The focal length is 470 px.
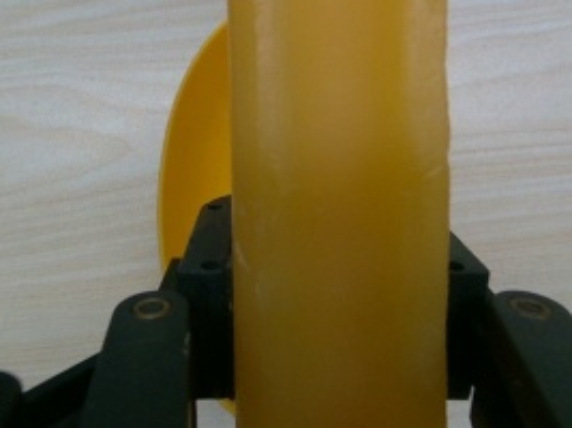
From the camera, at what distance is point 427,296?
0.223ft

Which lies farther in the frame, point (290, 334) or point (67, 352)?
point (67, 352)

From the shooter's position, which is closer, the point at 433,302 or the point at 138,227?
the point at 433,302

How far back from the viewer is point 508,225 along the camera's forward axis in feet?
0.632

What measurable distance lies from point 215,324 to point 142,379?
24 millimetres

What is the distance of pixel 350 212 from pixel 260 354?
0.025m

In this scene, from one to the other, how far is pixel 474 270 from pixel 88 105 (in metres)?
0.166

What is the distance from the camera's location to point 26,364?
0.617ft

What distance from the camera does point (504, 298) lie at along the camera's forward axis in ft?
0.245

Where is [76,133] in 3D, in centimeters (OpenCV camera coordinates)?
(-8.7, -3.3, 18.8)

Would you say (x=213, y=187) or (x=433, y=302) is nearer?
(x=433, y=302)

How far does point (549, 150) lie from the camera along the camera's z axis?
193 millimetres

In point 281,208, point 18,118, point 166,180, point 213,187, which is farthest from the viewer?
point 18,118

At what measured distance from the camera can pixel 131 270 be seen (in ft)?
0.621

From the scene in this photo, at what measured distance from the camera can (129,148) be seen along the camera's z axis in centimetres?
18.9

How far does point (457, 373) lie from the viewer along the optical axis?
8.2 cm

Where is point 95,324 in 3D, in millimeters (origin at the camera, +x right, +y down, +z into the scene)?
(-78, 45, 189)

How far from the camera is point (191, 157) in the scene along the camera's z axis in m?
0.143

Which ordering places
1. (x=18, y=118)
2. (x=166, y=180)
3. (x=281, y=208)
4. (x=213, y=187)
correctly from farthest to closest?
(x=18, y=118), (x=213, y=187), (x=166, y=180), (x=281, y=208)

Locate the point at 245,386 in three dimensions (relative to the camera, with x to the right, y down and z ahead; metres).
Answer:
(-0.006, 0.026, 0.072)

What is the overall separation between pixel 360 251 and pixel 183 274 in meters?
0.033

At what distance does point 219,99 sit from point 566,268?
0.155m
